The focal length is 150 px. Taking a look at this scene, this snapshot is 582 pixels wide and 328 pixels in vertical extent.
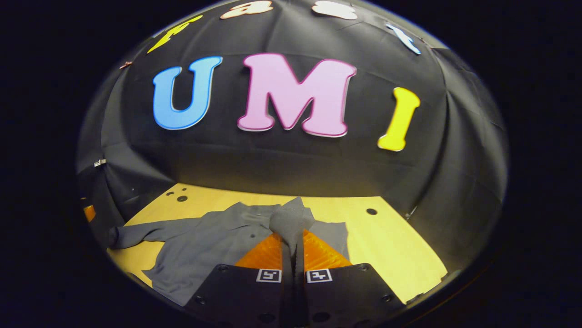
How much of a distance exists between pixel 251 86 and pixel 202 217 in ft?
1.65

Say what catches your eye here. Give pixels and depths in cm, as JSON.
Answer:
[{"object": "wooden table", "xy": [386, 254], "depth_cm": 29.0}]

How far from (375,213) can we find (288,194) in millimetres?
391

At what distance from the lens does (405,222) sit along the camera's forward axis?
43.4 cm

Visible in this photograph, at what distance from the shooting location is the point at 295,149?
1.610ft

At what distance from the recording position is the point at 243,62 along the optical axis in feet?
1.01

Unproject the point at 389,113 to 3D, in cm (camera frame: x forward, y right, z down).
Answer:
(42.6, 36.8, -23.1)

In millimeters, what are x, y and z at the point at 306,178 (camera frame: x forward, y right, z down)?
(570, 57, 47)

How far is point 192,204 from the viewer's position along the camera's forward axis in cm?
47.6

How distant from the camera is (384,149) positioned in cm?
50.7

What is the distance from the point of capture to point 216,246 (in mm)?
302

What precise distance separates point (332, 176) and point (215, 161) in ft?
1.51

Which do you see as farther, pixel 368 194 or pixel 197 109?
pixel 368 194

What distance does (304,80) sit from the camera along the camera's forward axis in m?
0.36

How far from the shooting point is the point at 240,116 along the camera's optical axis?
15.99 inches

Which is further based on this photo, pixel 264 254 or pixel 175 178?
pixel 175 178

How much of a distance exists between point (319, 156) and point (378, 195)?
443 millimetres

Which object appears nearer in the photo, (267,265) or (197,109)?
(267,265)
